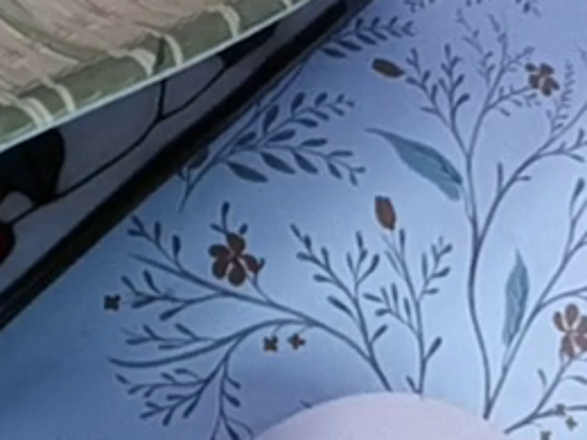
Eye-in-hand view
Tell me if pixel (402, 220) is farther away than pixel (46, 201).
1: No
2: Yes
2: Yes
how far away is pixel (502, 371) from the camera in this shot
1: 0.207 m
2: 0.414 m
1: 0.207 m
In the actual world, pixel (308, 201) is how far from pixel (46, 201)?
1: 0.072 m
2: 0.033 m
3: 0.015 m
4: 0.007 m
1: 0.072 m
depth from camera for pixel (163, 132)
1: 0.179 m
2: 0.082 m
1: 0.179 m
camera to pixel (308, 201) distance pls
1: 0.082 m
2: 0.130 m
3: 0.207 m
3: 0.207 m
